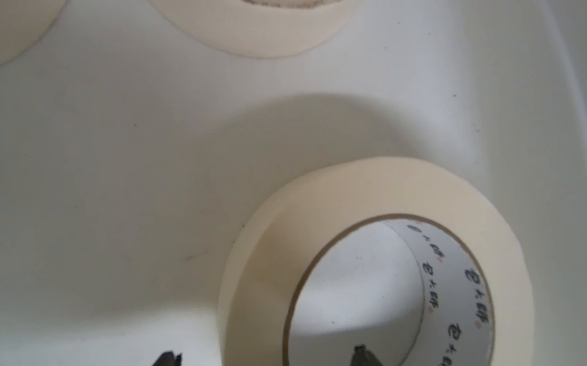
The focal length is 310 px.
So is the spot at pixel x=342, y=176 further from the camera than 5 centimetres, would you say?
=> yes
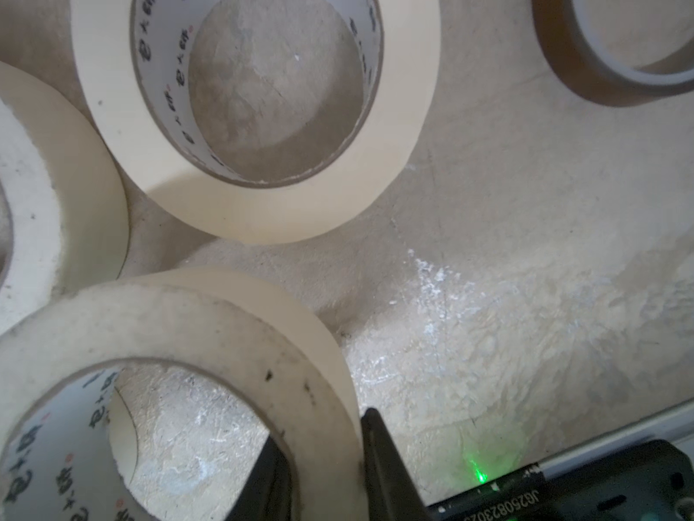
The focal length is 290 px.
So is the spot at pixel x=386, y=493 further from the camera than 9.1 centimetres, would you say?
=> no
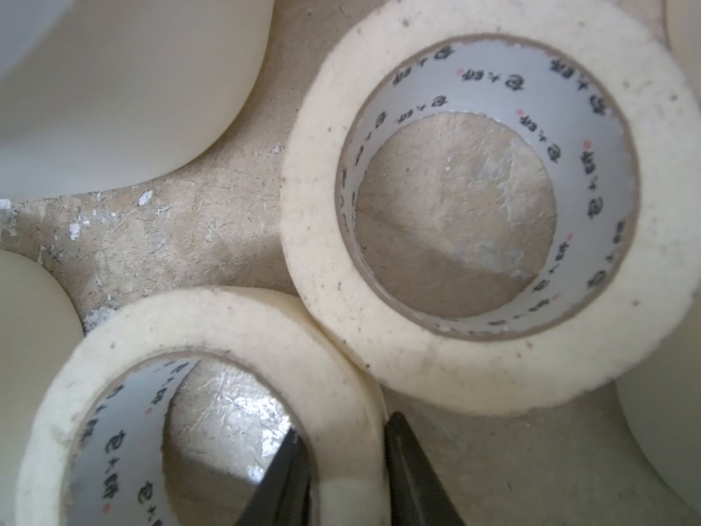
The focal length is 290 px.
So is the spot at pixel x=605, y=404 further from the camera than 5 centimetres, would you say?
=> yes
